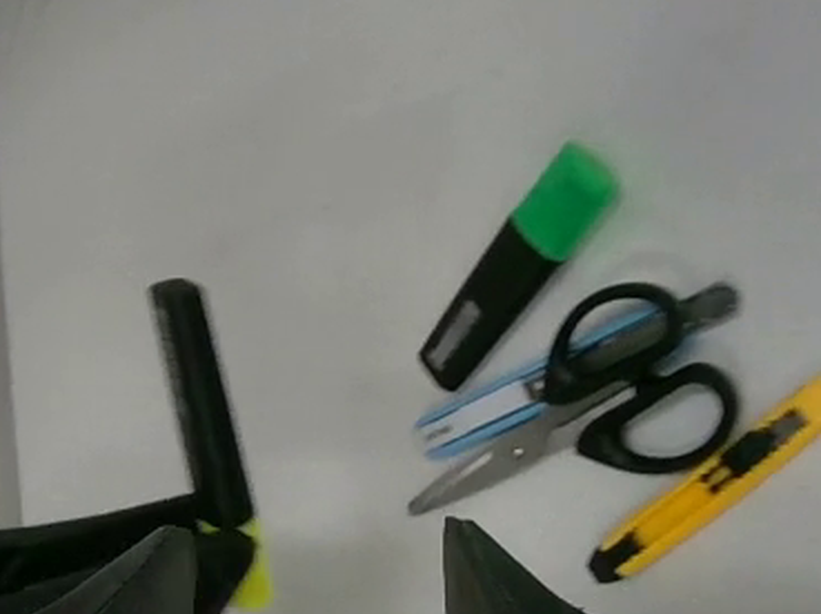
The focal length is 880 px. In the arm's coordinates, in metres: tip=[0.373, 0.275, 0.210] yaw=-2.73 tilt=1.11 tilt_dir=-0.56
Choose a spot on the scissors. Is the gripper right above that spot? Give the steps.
Scissors: at (624, 388)
Going straight down, the gripper lands at: (775, 470)
Offset right in the image ≈ -0.046 m
Offset up in the image ≈ 0.025 m
Image right, in the arm's axes = (cos(yaw), sin(yaw)) = (cos(-2.73), sin(-2.73)) = (-0.916, -0.400)
Image up, in the arm's axes = (-sin(yaw), cos(yaw)) = (0.400, -0.916)
Move = offset right × image right + offset up × image up = -0.046 × (-0.916, -0.400) + 0.025 × (0.400, -0.916) = (0.052, -0.005) m
Target = tip + move = (0.373, 0.275) + (0.052, -0.005) = (0.425, 0.270) m
Length of the move = √(0.052² + (-0.005)²) = 0.052 m
Lined up (within 0.02 m)? 0.052 ≥ 0.02, so no
